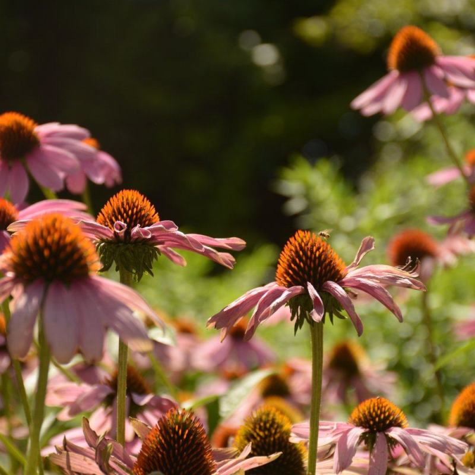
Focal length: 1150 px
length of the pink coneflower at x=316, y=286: 4 inches.
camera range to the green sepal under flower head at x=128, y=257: 21 inches.
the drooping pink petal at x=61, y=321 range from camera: 17 inches.
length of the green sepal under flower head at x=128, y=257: 1 inch.
